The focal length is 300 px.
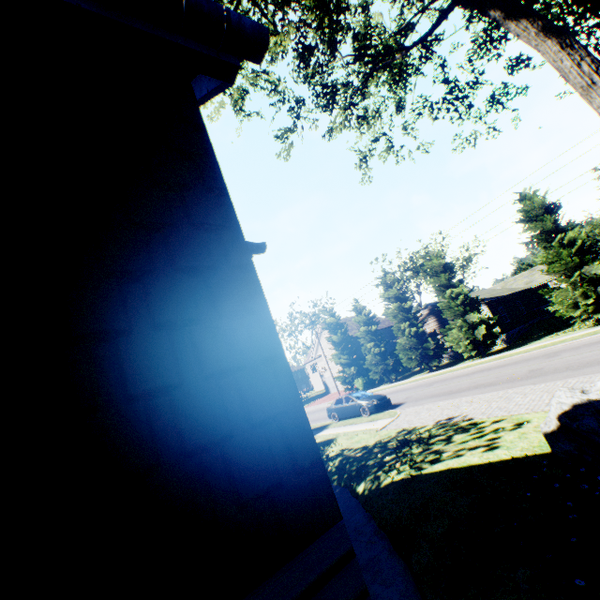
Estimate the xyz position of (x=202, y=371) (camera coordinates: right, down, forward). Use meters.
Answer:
(-0.48, 0.35, 1.47)

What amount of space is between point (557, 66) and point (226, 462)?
9.96 meters

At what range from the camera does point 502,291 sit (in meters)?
34.3

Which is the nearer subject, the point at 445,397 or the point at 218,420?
the point at 218,420

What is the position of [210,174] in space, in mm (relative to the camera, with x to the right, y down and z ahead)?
(-609, -851, 2041)

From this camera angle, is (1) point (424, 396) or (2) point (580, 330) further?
(2) point (580, 330)

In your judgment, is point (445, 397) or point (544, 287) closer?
point (445, 397)

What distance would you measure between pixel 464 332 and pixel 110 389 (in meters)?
29.0

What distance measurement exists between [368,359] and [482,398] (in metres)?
22.5

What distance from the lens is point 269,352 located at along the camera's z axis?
171 centimetres

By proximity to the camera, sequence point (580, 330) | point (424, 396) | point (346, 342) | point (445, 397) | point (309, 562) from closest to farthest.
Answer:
1. point (309, 562)
2. point (445, 397)
3. point (424, 396)
4. point (580, 330)
5. point (346, 342)

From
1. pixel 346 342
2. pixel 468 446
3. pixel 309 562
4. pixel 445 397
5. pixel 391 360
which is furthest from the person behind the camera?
pixel 346 342

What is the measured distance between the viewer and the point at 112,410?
48.2 inches

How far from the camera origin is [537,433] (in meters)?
7.75

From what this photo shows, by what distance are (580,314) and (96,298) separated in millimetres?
27374

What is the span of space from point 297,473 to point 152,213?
160 cm

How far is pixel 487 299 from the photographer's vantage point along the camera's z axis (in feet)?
93.5

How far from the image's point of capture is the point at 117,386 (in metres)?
1.27

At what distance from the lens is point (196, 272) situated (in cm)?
168

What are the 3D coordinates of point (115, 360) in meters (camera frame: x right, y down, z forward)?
(-0.80, 0.26, 1.30)

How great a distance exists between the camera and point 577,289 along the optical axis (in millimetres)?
20406

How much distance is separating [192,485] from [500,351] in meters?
31.1

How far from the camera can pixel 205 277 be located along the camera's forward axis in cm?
170
